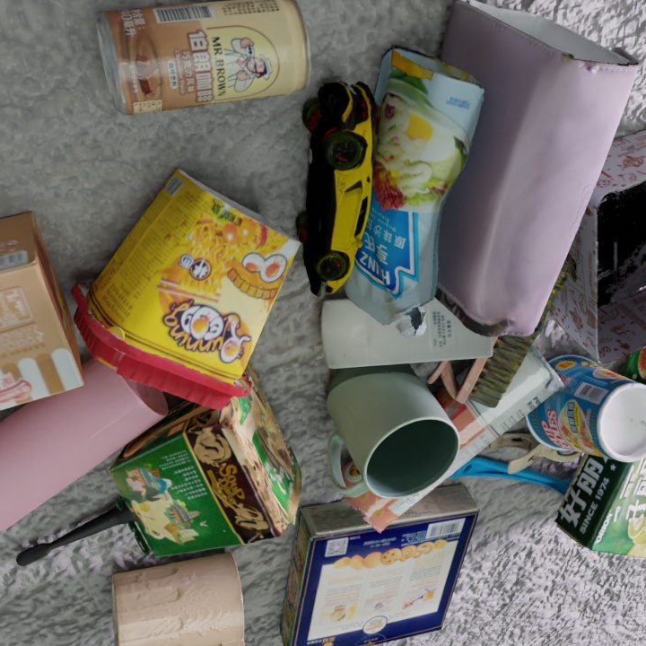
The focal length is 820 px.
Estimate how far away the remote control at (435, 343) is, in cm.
65.2
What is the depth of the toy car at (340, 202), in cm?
57.3
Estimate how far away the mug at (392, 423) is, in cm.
68.7
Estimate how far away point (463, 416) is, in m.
0.71
